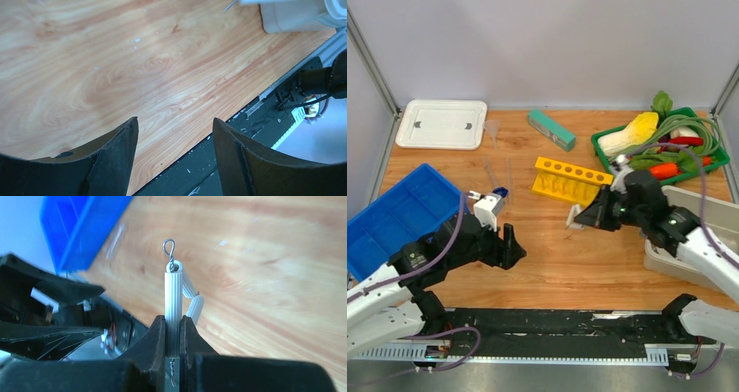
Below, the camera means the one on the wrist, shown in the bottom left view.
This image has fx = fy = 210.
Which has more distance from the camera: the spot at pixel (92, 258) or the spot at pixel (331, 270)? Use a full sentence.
Looking at the spot at pixel (331, 270) and the spot at pixel (92, 258), the one further back is the spot at pixel (92, 258).
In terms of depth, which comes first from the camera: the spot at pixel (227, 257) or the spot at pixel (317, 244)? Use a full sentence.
In the comparison between the spot at pixel (227, 257) and the spot at pixel (317, 244), the closer to the camera is the spot at pixel (317, 244).
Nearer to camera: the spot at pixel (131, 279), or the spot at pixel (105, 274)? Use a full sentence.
Measured from the camera, the closer of the spot at pixel (131, 279) and the spot at pixel (105, 274) is the spot at pixel (131, 279).
